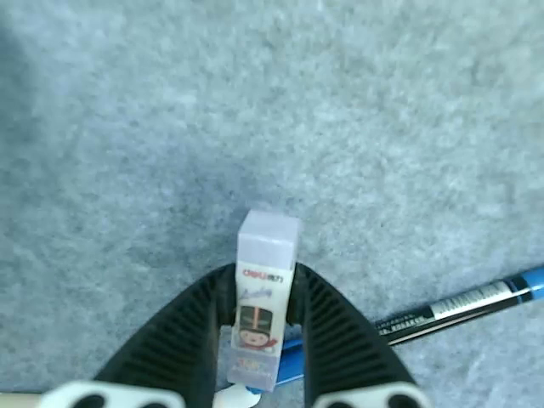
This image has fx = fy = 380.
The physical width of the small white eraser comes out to 1.6 cm.
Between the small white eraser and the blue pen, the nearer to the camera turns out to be the small white eraser.
